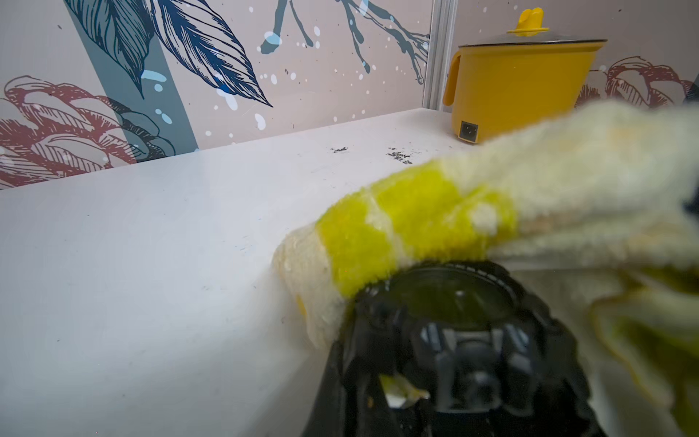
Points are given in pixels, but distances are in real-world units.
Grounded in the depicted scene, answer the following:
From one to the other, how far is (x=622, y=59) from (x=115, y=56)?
29.14 inches

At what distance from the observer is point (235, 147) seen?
40.9cm

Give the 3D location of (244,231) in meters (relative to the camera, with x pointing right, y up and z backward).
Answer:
(-0.090, -0.015, -0.213)

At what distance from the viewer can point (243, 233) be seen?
0.211 meters

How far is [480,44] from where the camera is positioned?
32.6cm

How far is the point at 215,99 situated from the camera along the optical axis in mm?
415

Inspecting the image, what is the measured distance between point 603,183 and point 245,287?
17.6 centimetres

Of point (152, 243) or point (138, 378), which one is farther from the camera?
point (152, 243)

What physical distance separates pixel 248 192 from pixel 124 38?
286 mm

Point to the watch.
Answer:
[453,332]

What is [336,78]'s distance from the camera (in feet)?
1.706

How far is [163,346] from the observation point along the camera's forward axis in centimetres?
13.2

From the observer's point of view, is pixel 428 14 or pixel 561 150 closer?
pixel 561 150

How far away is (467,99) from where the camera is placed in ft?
1.201

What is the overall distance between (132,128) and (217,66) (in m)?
0.157

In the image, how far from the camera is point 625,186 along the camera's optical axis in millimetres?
63

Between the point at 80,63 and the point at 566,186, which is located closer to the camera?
the point at 566,186

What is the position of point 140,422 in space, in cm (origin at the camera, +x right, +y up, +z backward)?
(-9.0, -8.5, -10.6)

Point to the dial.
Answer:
(450, 299)
